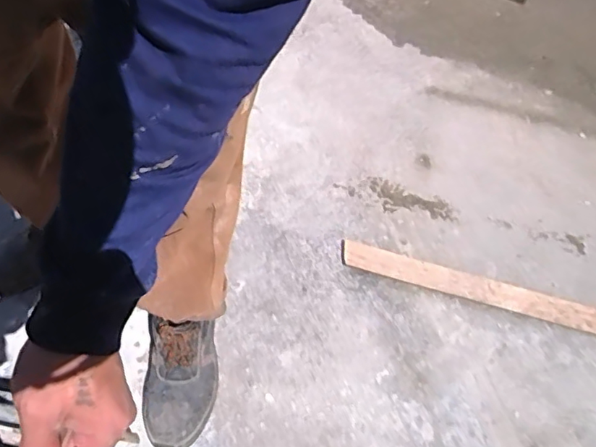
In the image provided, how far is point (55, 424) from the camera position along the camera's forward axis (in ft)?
1.02

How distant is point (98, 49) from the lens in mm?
287

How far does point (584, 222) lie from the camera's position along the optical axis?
44.94 inches

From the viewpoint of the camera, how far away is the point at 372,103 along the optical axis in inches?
51.68

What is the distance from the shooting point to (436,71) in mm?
1373

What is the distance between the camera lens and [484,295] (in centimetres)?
102.7

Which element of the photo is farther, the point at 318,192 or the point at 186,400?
the point at 318,192

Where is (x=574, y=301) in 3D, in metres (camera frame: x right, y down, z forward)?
(0.525, 0.148, 1.036)

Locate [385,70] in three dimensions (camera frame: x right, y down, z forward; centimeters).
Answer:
(22.4, -39.5, 138.6)

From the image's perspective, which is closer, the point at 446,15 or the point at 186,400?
the point at 186,400

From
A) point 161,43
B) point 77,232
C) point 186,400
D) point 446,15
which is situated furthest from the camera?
point 446,15

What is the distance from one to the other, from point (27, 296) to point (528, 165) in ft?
3.52

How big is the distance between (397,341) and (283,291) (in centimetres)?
22.3

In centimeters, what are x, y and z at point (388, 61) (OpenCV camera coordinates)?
(23.5, -42.3, 140.6)

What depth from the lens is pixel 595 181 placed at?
1.21 m

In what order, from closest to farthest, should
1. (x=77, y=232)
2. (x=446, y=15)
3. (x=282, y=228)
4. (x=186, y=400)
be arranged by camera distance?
1. (x=77, y=232)
2. (x=186, y=400)
3. (x=282, y=228)
4. (x=446, y=15)

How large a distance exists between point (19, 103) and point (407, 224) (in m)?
0.76

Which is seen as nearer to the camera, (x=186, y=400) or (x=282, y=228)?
(x=186, y=400)

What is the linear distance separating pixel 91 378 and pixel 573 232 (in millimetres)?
1064

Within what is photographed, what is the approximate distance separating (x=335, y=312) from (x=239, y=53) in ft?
2.50

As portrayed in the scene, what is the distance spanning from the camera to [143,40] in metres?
0.28

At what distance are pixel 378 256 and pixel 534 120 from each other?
58.3 cm

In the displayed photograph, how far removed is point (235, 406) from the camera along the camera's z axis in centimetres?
87.6
